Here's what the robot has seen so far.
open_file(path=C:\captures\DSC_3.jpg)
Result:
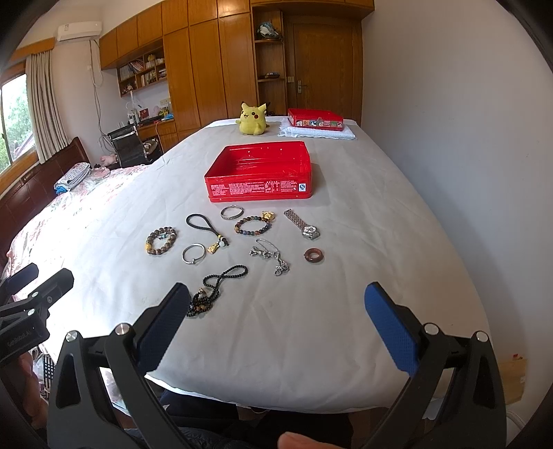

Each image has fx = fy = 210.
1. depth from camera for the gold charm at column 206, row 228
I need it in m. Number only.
0.412
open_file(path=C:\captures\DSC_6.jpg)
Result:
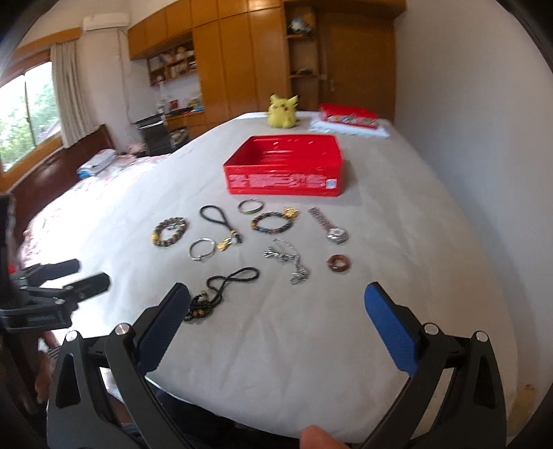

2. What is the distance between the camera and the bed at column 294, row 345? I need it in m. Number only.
0.203
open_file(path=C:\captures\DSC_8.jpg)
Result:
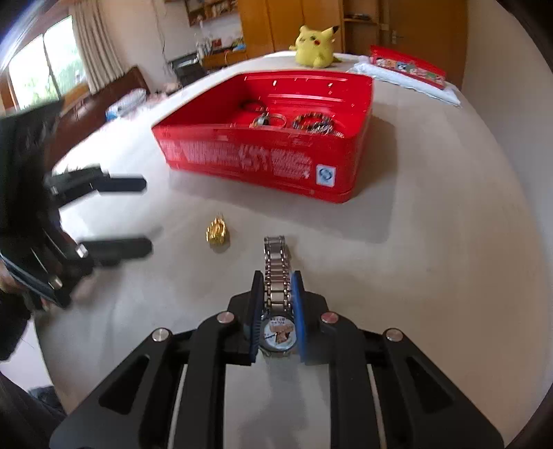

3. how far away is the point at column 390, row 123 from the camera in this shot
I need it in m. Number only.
0.271
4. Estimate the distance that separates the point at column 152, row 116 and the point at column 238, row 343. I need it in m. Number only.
0.611
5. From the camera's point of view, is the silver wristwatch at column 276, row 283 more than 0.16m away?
No
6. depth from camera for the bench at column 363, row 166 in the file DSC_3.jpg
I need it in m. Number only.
0.622
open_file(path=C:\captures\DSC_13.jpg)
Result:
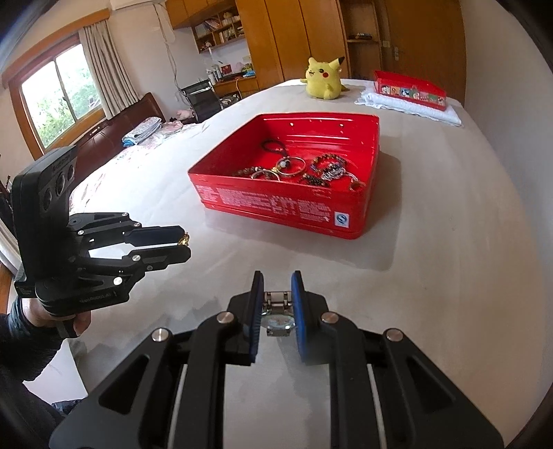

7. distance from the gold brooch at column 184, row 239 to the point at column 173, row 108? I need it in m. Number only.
3.105
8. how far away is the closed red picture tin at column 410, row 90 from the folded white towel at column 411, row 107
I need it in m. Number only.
0.079
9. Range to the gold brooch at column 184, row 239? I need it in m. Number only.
0.185
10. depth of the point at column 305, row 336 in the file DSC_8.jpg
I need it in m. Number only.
0.071
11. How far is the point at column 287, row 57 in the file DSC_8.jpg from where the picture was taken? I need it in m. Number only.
0.720
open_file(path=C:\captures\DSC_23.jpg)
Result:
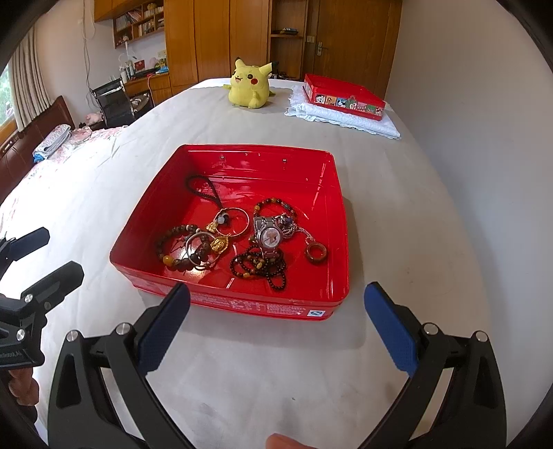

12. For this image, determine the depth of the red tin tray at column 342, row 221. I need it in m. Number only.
0.219
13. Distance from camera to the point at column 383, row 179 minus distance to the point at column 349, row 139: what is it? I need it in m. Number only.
-0.098
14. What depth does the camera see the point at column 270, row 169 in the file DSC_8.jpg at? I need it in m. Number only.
0.188
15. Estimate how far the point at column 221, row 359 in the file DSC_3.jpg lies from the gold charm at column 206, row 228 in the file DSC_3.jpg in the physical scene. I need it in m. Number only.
0.262
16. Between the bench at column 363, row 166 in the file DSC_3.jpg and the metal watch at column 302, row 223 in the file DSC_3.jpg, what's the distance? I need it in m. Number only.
0.358
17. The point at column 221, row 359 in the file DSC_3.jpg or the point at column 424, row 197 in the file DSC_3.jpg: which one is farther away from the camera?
point at column 424, row 197 in the file DSC_3.jpg
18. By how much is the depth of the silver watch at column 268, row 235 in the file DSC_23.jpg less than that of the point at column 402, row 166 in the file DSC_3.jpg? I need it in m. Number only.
1.277
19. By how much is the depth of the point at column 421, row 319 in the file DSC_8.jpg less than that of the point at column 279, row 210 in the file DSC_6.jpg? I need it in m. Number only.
0.282
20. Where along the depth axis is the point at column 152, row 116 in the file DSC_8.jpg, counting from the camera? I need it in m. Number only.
0.451
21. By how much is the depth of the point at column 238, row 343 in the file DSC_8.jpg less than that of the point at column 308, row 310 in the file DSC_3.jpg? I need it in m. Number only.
0.202
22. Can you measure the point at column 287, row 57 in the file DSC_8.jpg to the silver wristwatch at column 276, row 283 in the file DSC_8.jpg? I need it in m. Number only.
0.985
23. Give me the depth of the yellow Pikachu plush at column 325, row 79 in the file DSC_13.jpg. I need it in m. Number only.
0.557
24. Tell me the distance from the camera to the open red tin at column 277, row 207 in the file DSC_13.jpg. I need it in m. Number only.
0.247
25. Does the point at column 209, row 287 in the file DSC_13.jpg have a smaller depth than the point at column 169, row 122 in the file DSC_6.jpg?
Yes
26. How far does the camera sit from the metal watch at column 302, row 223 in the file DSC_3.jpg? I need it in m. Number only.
0.415
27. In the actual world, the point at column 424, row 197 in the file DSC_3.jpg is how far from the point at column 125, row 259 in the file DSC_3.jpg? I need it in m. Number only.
1.595
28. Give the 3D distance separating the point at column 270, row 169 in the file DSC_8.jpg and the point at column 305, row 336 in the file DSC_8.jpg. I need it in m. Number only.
0.150
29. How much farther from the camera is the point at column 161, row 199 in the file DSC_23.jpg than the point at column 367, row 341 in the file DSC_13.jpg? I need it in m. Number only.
0.206
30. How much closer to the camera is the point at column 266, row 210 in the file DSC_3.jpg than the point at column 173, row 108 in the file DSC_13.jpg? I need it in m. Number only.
1.945
